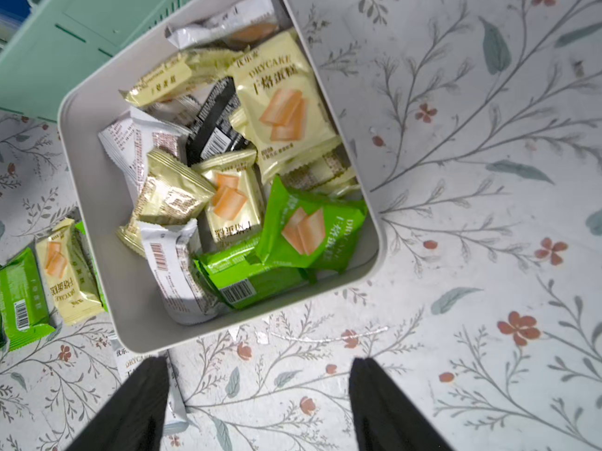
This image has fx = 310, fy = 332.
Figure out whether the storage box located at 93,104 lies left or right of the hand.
Confirmed: left.
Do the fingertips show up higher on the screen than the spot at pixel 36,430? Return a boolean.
True.
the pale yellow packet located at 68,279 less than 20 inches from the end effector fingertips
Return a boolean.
True
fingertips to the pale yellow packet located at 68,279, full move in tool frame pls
Move the gripper 7.0 inches to the left, 4.1 inches down and 6.2 inches forward.
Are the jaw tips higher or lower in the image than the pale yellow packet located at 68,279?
The jaw tips are lower in the image.
